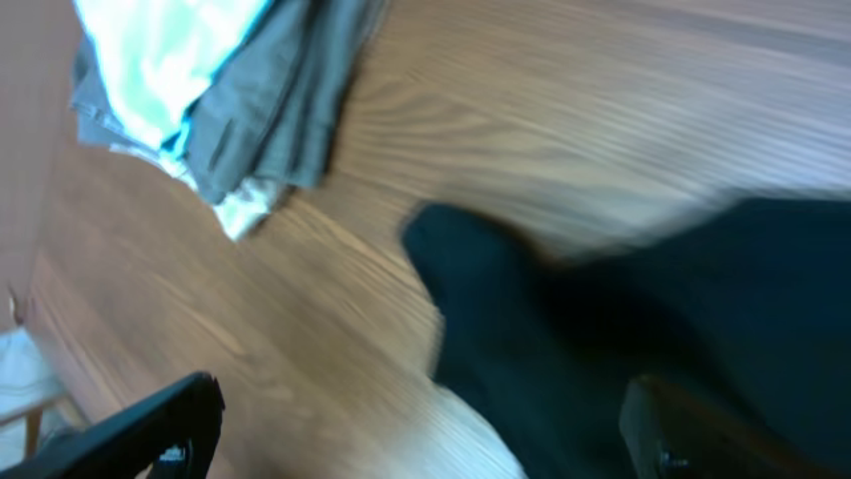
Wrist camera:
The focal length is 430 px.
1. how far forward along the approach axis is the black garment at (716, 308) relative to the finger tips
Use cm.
It's 12.3 cm.
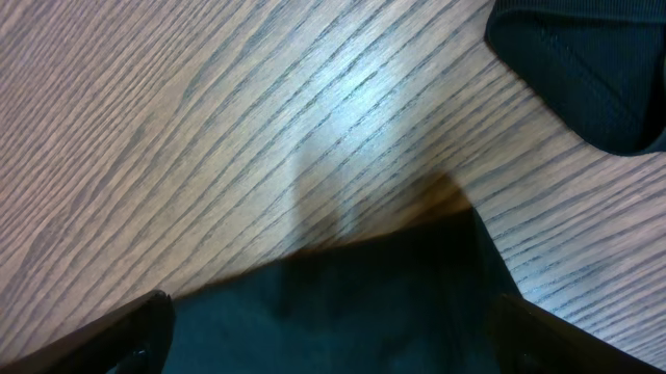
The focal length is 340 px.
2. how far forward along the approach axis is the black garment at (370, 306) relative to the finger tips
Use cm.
It's 6.0 cm.
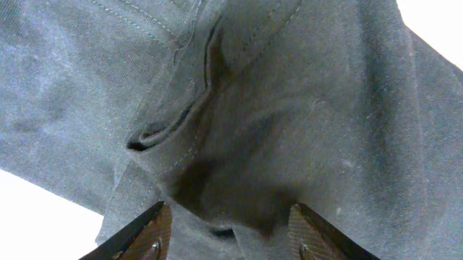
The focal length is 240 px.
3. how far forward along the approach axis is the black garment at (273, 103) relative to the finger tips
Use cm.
It's 2.6 cm.
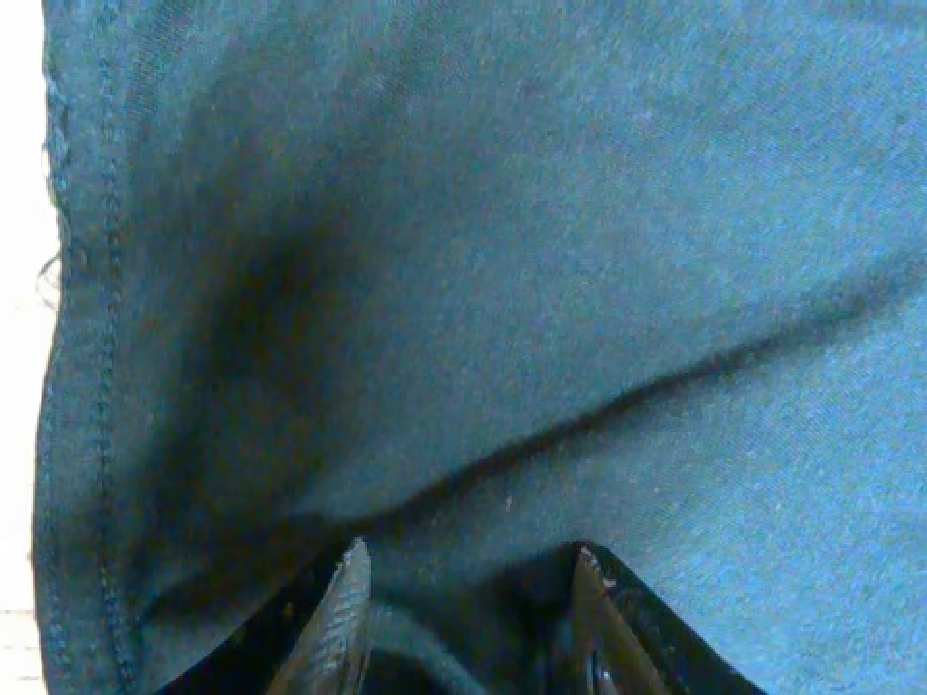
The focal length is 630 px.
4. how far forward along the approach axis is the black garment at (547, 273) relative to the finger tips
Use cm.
It's 3.0 cm.
